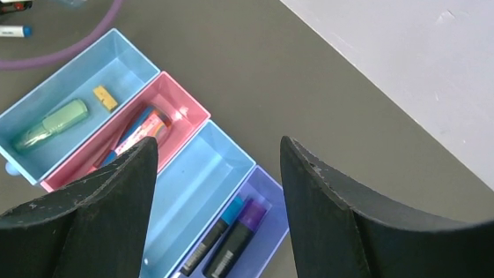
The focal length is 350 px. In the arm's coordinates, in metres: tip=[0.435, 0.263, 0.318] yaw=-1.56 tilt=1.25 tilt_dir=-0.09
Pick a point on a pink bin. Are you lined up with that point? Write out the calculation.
Pink bin: pixel (163, 93)
Going straight down, the gripper lands at: (147, 195)
Gap right in the picture: about 0.008 m
Gap up in the picture: about 0.124 m
Picture right, in the arm's axes = (cos(yaw), sin(yaw)) = (cos(-1.56), sin(-1.56)) = (0.011, -1.000)
Picture up, in the arm's axes = (-sin(yaw), cos(yaw)) = (1.000, 0.011)
Move = gap right * picture right + gap up * picture up = 0.008 * (0.011, -1.000) + 0.124 * (1.000, 0.011) = (0.124, -0.007) m
Target = tip + move = (0.435, 0.263) + (0.124, -0.007) = (0.559, 0.256) m
Distance to move = sqrt(0.124^2 + (-0.007)^2) = 0.124 m
Lined up (within 0.02 m)? 0.124 >= 0.02, so no
